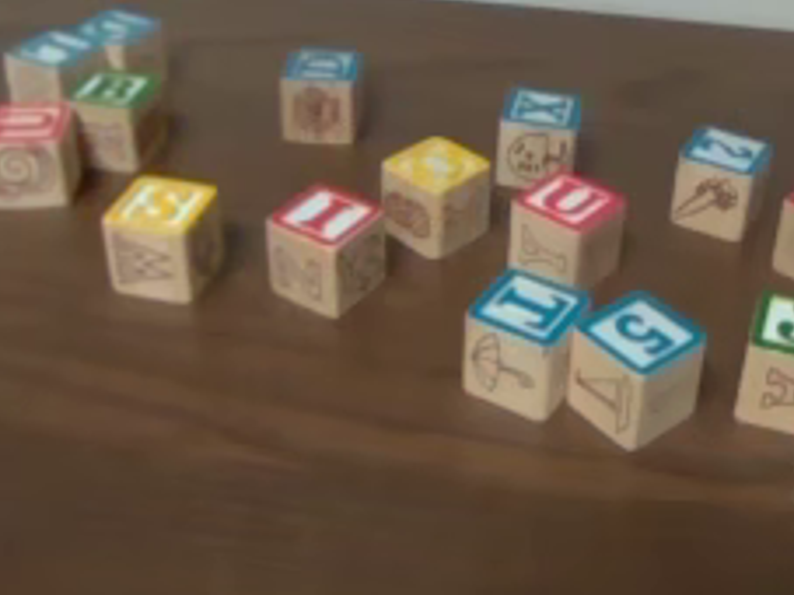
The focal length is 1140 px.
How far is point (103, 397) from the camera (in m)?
0.35
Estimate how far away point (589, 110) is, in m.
0.53
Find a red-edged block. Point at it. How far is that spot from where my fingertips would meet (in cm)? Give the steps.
Where the fingertips would meet: at (511, 591), depth: about 9.5 cm
Red-edged block: at (568, 218), depth: about 39.1 cm
Forward = object depth - fingertip depth = 39.1 - 9.5 = 29.6 cm
Right of the fingertips: about 1.9 cm
Down from the fingertips: about -1.9 cm
Distance = sqrt(forward^2 + right^2 + down^2) = sqrt(29.6^2 + 1.9^2 + (-1.9)^2) = 29.7 cm
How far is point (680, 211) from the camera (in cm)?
44.5
